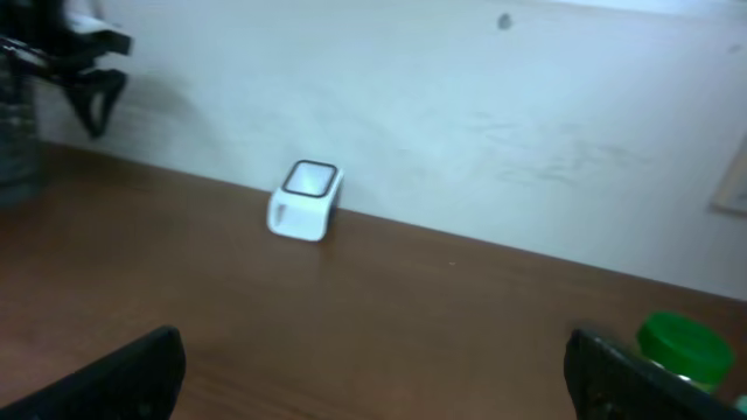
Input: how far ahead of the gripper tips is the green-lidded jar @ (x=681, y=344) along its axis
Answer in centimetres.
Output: About 18.8 cm, forward only.
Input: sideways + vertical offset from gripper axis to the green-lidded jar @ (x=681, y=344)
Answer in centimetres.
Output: Shift 28.0 cm to the right and 18.1 cm down.
